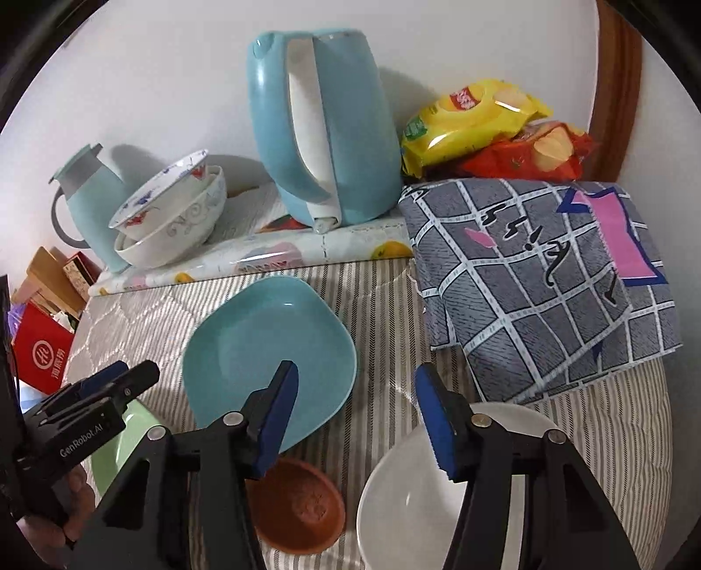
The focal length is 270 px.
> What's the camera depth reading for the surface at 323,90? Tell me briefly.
The camera is separated from the surface at 323,90 by 16.8cm.
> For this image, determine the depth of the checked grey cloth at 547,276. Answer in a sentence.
Seen from the camera, the checked grey cloth at 547,276 lies at a depth of 16.8cm.
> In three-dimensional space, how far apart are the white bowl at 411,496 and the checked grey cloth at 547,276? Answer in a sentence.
The white bowl at 411,496 and the checked grey cloth at 547,276 are 17.8cm apart.
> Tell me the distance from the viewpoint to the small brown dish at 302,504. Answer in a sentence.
By my estimate, the small brown dish at 302,504 is 14.4cm from the camera.
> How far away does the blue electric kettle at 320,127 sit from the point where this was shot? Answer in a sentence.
The picture puts the blue electric kettle at 320,127 at a depth of 18.9cm.
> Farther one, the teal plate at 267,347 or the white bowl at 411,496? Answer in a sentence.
Between the teal plate at 267,347 and the white bowl at 411,496, the greater distance from the camera belongs to the teal plate.
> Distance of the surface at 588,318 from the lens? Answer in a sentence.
The distance from the camera to the surface at 588,318 is 15.0cm.
